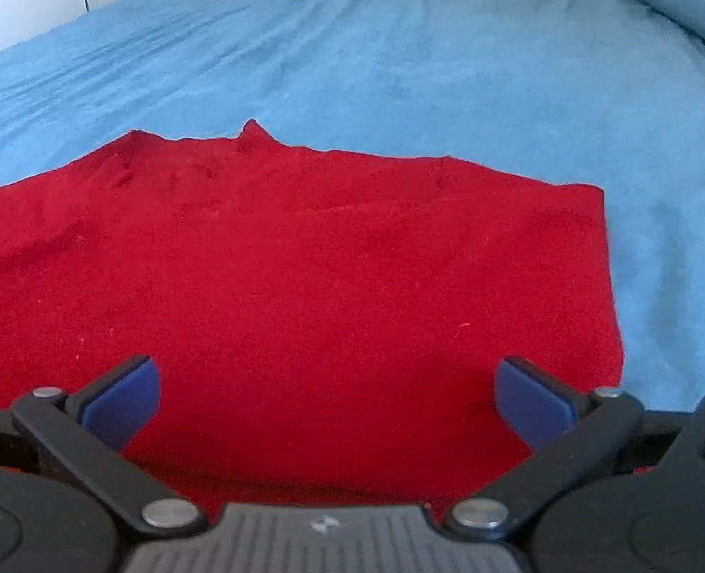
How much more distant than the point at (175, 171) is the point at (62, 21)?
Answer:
about 83.4 centimetres
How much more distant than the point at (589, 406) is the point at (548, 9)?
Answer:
about 54.3 centimetres
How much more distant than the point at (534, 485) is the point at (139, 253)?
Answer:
about 12.7 centimetres
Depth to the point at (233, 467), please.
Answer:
about 13.1 centimetres
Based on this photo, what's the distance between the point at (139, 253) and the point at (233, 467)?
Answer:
about 10.1 centimetres
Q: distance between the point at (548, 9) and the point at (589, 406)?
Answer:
about 72.0 centimetres
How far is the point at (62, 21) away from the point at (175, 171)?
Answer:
about 122.8 centimetres
